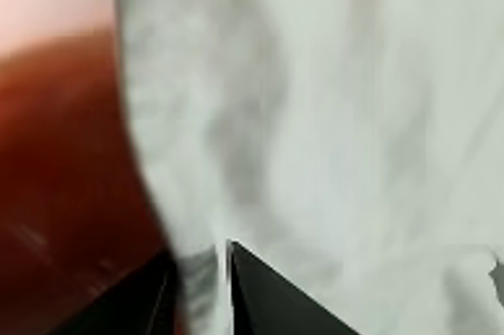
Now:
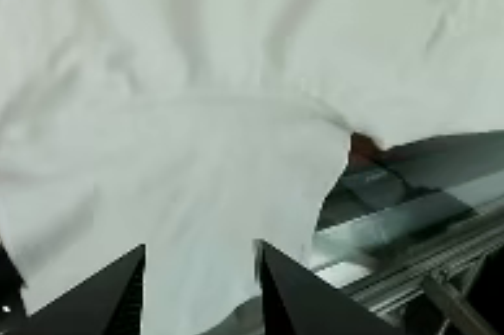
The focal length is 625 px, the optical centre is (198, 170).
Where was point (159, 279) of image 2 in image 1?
out of view
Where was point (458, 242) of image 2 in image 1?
out of view
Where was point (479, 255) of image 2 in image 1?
out of view
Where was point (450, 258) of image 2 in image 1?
out of view
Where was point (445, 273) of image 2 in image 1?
out of view
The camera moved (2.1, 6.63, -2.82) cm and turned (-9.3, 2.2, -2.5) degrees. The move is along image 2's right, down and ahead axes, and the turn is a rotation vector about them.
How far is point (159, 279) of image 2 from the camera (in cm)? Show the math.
Same point in image 1: out of view, so can't triangulate
Estimated depth ≈ 32.2 cm
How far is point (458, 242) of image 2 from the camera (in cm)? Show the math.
Same point in image 1: out of view, so can't triangulate
Estimated depth ≈ 64.6 cm
